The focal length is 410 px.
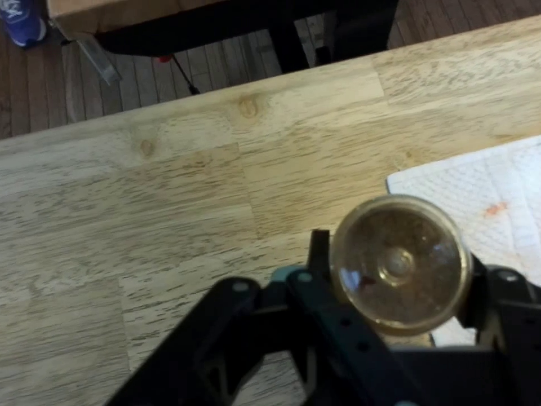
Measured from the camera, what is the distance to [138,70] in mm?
1340

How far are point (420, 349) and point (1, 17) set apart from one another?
5.344 ft

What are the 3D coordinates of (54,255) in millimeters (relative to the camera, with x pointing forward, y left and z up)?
(257, 127, -31)

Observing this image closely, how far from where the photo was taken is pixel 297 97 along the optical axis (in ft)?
0.88

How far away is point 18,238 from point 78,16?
224 millimetres

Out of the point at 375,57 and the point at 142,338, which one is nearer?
the point at 142,338

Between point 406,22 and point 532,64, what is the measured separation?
43.46 inches

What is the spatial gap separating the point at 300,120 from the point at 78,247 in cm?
15.5

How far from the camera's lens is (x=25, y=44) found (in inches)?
54.71

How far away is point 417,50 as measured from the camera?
0.885 feet

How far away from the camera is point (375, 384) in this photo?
0.238 feet

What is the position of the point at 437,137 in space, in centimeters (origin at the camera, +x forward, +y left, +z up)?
(24.9, -10.4, 4.1)

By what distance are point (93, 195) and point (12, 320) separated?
0.269 feet

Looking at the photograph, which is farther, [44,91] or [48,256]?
[44,91]

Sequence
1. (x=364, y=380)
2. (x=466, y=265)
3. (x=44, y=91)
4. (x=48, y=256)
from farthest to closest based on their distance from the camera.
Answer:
(x=44, y=91) → (x=48, y=256) → (x=466, y=265) → (x=364, y=380)

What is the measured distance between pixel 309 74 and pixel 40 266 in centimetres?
20.3

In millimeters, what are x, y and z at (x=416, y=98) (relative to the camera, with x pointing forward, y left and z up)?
(258, -94, 67)

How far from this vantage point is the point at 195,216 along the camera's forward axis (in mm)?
254

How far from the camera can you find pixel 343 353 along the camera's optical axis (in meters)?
0.08

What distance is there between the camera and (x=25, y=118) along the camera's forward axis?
1.32m

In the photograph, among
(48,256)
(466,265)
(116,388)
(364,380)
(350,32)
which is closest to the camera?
(364,380)

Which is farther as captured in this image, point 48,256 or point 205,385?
point 48,256

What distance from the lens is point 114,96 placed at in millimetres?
1318
